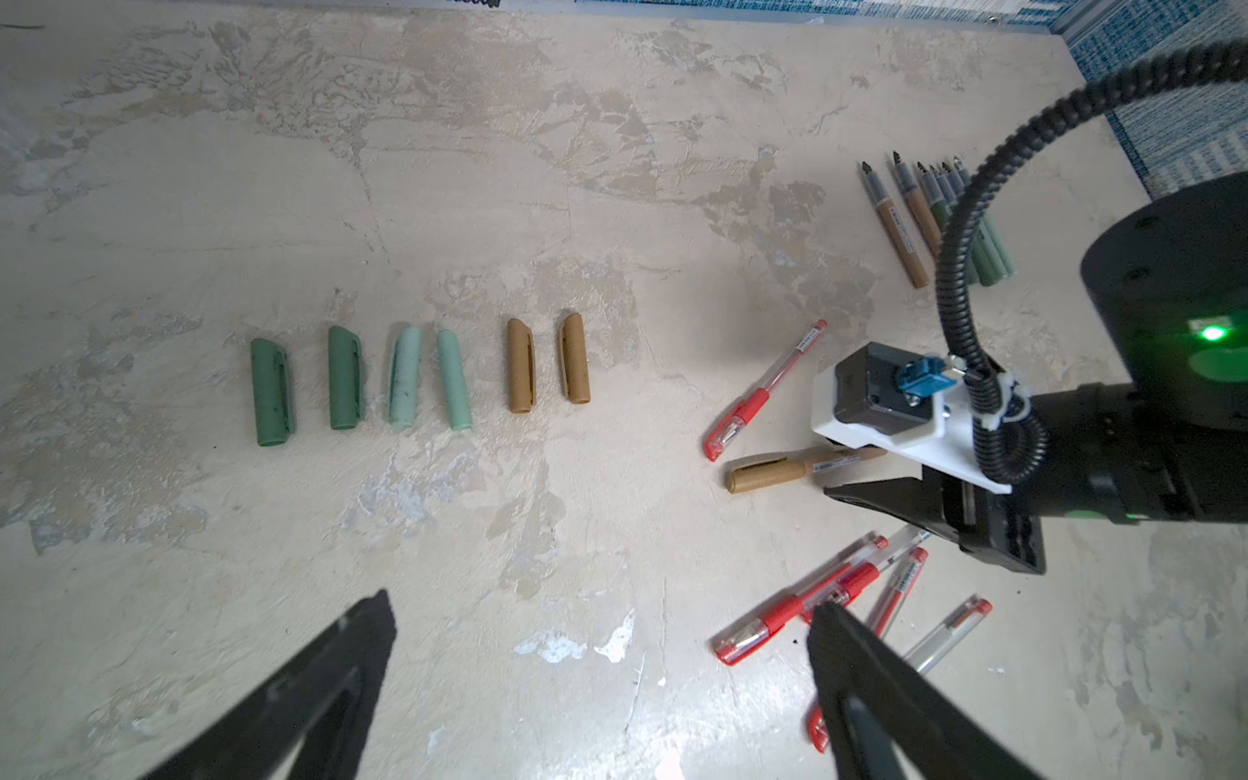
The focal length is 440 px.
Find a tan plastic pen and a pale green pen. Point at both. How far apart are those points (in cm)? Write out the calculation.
Tan plastic pen: pixel (886, 207), depth ~ 40.2 cm
Pale green pen: pixel (1007, 258), depth ~ 42.0 cm
Offset in the image plane ~ 13.5 cm
Depth offset = 42.0 - 40.2 = 1.8 cm
Distance = sqrt(offset in the image plane**2 + depth offset**2) = sqrt(13.5**2 + 1.8**2) = 13.6 cm
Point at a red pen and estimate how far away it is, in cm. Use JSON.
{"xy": [734, 424], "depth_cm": 30.9}
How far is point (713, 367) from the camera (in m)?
0.326
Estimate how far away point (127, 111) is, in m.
0.278
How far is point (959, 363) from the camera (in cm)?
18.2
